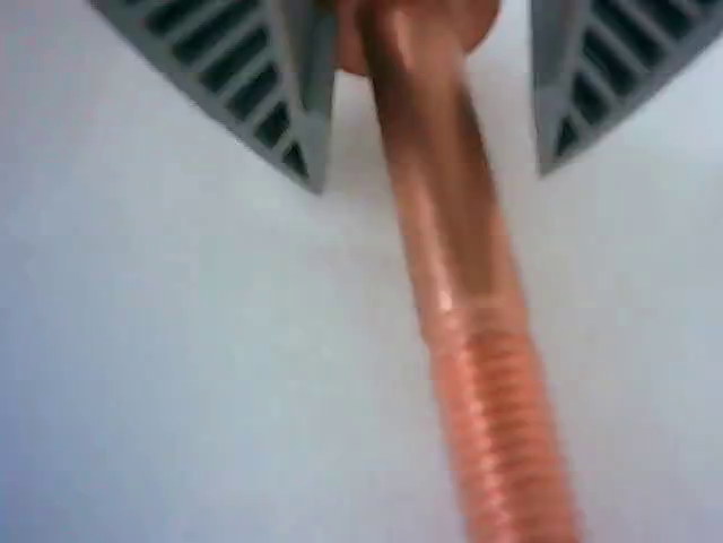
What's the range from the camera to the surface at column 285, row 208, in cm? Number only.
10.9

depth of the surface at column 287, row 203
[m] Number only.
0.109

